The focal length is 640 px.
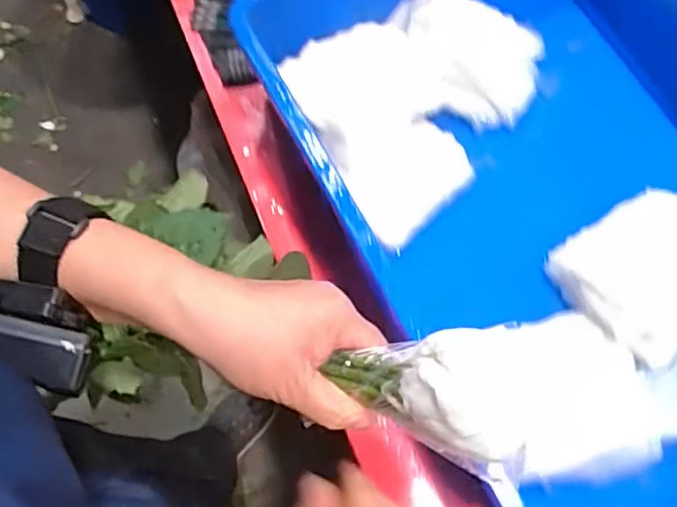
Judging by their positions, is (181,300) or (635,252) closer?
(181,300)

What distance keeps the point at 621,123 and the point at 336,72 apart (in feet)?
1.043

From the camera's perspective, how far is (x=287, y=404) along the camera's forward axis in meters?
0.334

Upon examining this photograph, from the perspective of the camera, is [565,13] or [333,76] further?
[565,13]

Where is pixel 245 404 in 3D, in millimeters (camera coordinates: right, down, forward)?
(-186, 310, 1276)

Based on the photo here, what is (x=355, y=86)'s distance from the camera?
64.0 centimetres

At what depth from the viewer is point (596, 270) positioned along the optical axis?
55.8 centimetres

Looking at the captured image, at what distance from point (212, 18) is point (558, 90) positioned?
15.54 inches

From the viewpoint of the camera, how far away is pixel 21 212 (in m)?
0.337

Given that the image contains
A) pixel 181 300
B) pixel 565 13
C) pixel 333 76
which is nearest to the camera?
pixel 181 300

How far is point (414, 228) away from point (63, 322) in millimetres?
355

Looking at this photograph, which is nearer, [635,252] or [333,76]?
[635,252]

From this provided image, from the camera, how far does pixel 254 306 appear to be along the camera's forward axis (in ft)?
1.090

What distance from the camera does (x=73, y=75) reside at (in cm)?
175.4

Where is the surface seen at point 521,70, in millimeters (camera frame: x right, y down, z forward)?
(194, -188, 674)

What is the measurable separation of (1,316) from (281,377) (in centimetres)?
13.9

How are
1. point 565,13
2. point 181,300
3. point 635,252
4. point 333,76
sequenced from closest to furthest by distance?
point 181,300 < point 635,252 < point 333,76 < point 565,13

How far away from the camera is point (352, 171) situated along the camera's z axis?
584 millimetres

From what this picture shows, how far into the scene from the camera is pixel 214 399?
136.2 centimetres

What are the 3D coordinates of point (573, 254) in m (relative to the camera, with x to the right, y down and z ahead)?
(0.215, 0.003, 0.572)

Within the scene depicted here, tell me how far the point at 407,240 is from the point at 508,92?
0.198m

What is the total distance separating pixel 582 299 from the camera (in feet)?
1.841

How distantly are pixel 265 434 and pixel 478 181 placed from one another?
828 millimetres
